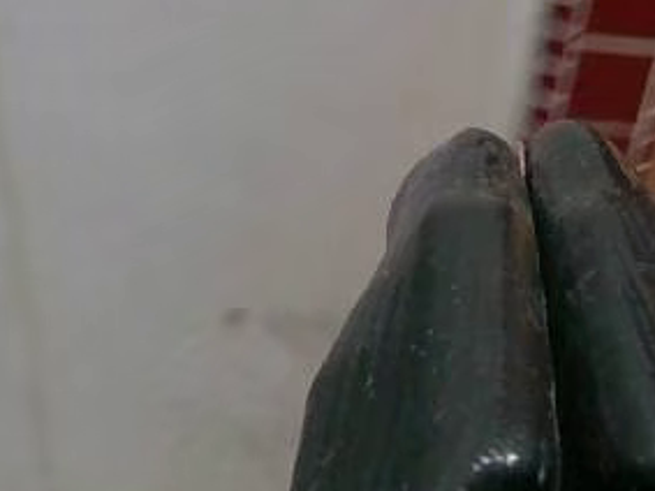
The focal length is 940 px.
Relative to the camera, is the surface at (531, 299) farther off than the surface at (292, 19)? No
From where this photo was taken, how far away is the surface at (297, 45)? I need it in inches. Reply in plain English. From the viewpoint of this photo, the surface at (297, 45) is 20.3 in away.
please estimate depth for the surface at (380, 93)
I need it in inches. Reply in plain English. Measured from the camera, the surface at (380, 93) is 20.8 in away.
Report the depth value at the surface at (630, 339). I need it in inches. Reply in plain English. The estimated depth of the surface at (630, 339) from the camera is 2.5 in.
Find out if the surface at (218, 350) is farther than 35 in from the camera No
